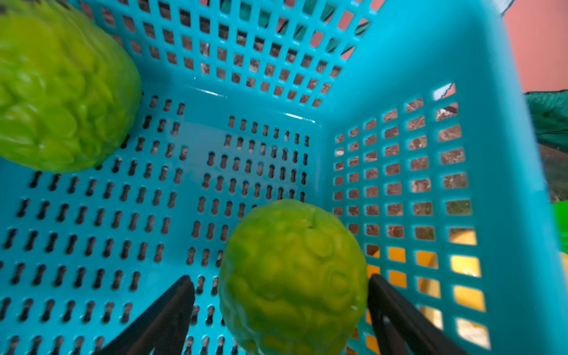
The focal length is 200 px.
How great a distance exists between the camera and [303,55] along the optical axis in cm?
12.3

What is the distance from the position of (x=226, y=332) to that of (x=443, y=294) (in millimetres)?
115

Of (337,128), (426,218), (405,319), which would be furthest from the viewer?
(337,128)

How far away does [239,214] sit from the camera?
140mm

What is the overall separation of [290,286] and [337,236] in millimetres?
28

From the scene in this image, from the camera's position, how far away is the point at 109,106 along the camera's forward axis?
8.9 cm

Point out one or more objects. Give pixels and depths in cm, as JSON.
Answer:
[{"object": "blue basket", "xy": [399, 76], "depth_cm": 11.4}, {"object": "bare custard apple", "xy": [291, 245], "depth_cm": 8.0}]

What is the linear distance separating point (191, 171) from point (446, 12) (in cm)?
16.1

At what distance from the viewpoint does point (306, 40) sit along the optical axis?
0.115 meters

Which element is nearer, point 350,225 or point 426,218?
point 426,218

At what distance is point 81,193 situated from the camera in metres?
0.116

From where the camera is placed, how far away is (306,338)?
73mm

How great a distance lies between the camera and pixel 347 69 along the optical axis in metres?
0.127

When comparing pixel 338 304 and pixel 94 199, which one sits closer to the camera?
pixel 338 304

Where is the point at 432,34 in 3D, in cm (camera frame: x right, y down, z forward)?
(7.6, -6.4, 9.9)

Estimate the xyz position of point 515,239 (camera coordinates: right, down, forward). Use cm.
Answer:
(7.8, 2.1, 6.6)

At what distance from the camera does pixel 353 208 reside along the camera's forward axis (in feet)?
0.431
